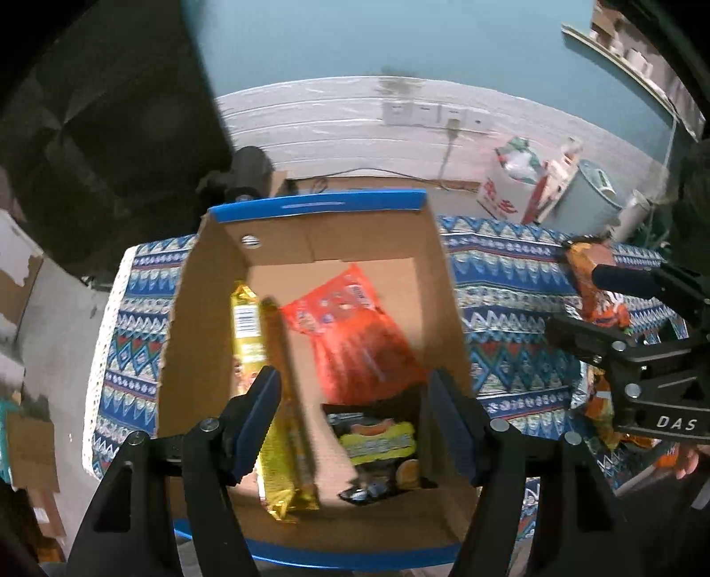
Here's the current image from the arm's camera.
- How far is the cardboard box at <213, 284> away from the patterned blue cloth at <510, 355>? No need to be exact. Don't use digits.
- Thirty-three centimetres
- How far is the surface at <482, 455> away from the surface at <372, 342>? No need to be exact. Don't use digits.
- Twenty centimetres
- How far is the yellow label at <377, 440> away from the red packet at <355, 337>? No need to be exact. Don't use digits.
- Ten centimetres
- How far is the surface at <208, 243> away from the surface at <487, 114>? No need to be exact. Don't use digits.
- Eighty-five centimetres
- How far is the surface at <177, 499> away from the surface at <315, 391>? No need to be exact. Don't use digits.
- Eighteen centimetres
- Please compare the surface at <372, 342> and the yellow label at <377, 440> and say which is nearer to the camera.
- The yellow label at <377, 440>
